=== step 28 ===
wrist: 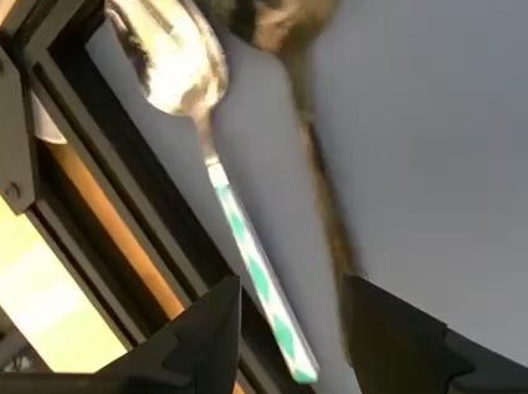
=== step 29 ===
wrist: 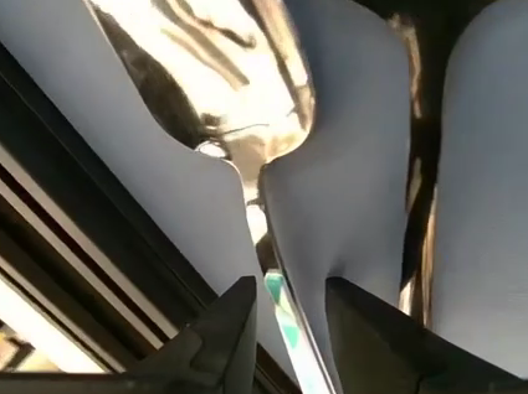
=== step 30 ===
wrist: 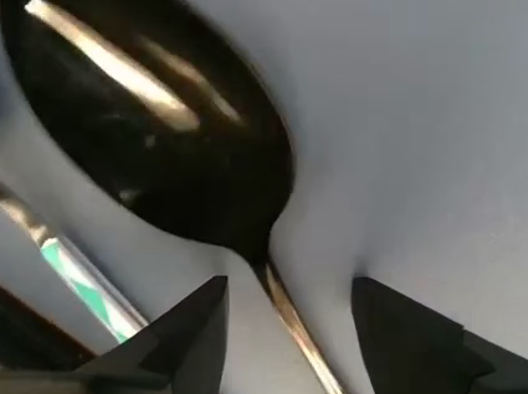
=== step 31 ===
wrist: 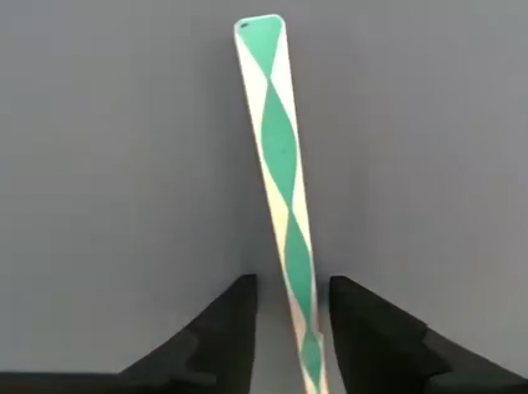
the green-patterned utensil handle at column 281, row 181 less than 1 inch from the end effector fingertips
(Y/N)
N
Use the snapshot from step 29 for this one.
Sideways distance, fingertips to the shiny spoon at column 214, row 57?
0.7 inches to the left or so.
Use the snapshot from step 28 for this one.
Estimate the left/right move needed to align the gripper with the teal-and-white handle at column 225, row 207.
Maybe 0.8 inches to the left.
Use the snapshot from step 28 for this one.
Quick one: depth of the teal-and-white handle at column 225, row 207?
Somewhere near 6.2 inches.
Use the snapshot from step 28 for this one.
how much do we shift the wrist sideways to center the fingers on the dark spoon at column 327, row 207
0.7 inches to the right.
